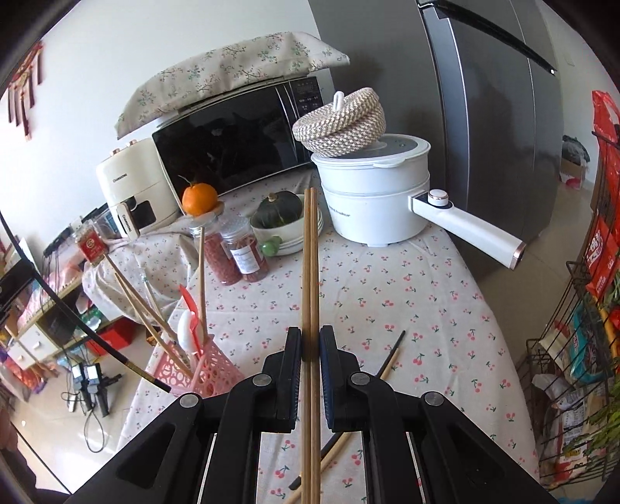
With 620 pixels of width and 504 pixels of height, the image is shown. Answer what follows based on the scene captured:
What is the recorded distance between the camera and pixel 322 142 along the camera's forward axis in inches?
13.52

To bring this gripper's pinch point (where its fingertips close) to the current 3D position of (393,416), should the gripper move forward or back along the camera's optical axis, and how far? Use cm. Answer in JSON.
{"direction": "back", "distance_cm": 7.1}

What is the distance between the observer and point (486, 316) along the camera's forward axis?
27.6 cm

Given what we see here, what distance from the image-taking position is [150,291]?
25.0 cm

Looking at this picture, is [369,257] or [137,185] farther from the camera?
[137,185]

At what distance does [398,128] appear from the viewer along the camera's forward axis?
0.536 meters

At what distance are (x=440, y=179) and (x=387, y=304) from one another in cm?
36.4

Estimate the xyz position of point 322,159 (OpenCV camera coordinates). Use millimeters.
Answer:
(19, -199, 389)

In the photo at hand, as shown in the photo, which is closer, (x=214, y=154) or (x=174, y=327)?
(x=174, y=327)

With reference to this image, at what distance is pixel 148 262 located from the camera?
589 millimetres

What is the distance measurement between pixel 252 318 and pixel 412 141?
0.449 meters

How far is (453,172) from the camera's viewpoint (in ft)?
1.433

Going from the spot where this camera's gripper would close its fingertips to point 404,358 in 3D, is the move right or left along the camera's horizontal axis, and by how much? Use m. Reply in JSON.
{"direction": "right", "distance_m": 0.118}

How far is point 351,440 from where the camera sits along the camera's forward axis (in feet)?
0.698

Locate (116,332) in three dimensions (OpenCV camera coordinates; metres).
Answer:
(-0.872, 0.264, 0.775)

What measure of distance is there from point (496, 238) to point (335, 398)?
0.309 m

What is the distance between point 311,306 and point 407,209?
0.331 m

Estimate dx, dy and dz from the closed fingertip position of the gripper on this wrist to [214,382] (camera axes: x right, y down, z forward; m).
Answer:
(-0.113, 0.090, 0.109)

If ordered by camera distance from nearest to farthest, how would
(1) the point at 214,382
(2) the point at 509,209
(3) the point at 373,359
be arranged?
(1) the point at 214,382, (3) the point at 373,359, (2) the point at 509,209

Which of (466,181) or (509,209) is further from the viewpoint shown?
(509,209)

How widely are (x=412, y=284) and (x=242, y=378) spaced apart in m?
0.296

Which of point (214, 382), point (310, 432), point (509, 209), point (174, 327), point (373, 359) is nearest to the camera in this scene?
point (310, 432)

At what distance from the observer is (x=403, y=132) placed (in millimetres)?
526

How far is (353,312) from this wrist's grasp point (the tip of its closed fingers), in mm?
236

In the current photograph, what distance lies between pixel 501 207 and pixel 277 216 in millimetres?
597

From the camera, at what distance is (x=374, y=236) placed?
43.3 centimetres

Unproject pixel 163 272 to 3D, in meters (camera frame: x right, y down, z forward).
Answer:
(-0.452, 0.000, 0.628)
